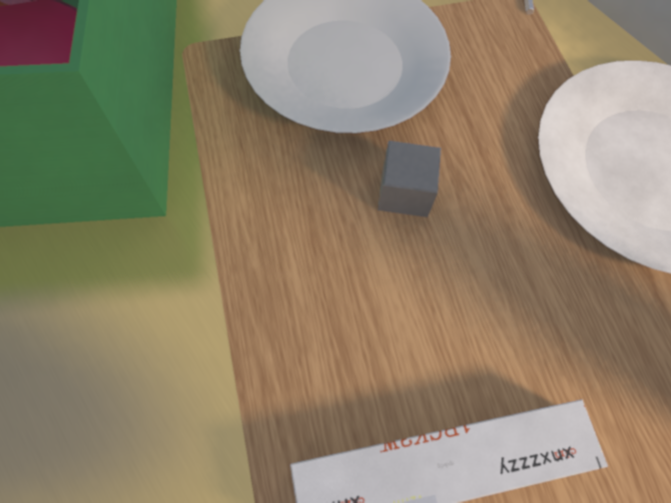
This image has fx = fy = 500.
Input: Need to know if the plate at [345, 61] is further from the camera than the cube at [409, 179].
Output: Yep.
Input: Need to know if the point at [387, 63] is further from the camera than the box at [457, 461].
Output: Yep.
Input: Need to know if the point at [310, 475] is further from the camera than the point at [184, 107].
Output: Nope.
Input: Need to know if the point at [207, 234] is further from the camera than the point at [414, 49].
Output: Nope.
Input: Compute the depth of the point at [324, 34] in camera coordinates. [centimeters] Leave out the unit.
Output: 51.5
